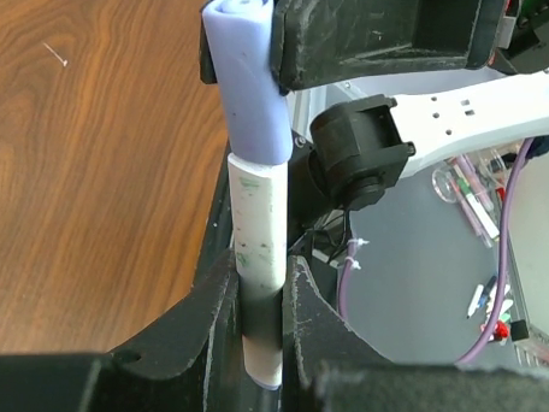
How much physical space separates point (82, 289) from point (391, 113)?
27.9 cm

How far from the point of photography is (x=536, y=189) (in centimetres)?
257.6

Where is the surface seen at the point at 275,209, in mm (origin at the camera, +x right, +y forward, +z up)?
(0, 104, -1)

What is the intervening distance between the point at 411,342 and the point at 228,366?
0.498m

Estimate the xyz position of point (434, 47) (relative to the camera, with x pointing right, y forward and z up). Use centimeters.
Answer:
(4.5, 12.8, 4.4)

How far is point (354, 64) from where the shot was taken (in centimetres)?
9.6

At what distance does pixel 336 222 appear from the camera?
1.734ft

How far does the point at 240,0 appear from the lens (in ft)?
0.258

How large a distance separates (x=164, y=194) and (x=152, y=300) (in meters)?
0.095

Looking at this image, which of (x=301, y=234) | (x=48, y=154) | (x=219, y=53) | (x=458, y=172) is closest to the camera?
(x=219, y=53)

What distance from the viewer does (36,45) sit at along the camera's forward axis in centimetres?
38.4

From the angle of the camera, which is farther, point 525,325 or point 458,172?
point 458,172

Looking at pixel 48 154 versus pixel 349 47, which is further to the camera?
pixel 48 154

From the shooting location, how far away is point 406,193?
2.259ft

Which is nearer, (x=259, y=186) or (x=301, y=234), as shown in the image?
(x=259, y=186)

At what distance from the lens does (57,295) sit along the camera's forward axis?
0.317m

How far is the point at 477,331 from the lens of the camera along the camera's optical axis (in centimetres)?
65.8

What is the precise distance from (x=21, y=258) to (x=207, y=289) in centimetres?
25.2

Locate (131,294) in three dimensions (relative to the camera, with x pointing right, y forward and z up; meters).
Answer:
(-0.105, 0.352, -0.065)

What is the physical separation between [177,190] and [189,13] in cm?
24.1

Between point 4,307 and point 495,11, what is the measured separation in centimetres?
30.6

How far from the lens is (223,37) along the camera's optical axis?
0.077m

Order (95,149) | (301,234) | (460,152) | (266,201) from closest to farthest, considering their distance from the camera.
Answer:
(266,201), (95,149), (460,152), (301,234)
